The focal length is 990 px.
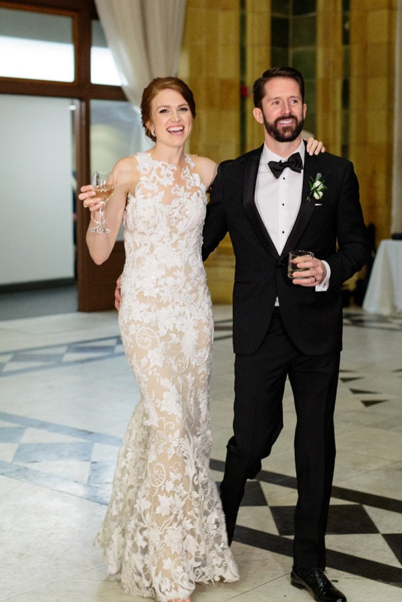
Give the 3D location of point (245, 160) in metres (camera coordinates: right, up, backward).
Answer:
(0.15, 0.47, -3.26)

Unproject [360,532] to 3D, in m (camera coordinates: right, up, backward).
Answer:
(0.62, -0.91, -3.85)

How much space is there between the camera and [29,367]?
770 cm

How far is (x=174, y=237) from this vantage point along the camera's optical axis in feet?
10.7

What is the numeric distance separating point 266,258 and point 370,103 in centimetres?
899

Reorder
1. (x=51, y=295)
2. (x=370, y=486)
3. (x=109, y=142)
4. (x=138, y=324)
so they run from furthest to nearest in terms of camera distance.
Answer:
(x=51, y=295) > (x=109, y=142) > (x=370, y=486) > (x=138, y=324)

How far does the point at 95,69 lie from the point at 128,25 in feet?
2.05

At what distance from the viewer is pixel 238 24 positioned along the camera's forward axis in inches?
452

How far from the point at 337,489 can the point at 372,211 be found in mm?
7703

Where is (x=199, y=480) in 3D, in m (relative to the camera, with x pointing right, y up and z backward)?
(0.00, -0.59, -3.24)

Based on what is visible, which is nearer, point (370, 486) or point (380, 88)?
point (370, 486)

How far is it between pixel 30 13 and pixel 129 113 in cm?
161

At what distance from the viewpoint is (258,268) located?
3.17m

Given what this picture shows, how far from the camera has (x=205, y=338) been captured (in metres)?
3.31

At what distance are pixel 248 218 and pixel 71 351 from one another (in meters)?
5.45

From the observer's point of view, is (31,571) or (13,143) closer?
(31,571)

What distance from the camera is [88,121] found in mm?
10847

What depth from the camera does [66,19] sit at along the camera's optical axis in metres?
10.7

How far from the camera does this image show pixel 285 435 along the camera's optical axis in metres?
5.48

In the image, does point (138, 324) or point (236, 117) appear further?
point (236, 117)

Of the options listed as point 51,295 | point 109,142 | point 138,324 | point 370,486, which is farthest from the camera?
point 51,295

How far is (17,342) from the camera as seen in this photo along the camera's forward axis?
9.02 m

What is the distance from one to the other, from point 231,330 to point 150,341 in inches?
245
